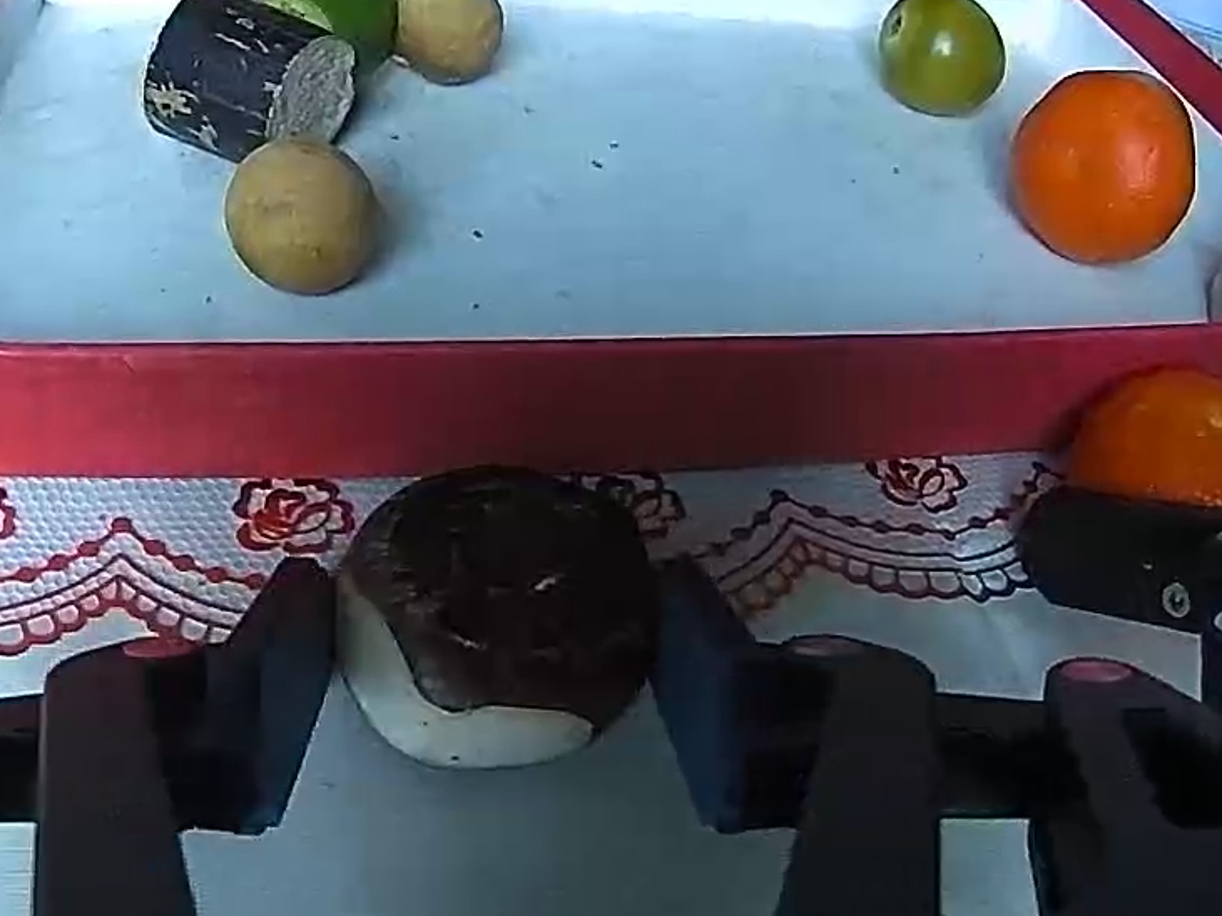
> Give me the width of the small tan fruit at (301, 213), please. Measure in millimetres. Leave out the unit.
27
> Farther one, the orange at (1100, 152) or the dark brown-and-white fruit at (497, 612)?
orange
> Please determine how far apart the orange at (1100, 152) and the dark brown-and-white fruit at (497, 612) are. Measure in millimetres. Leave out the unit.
180
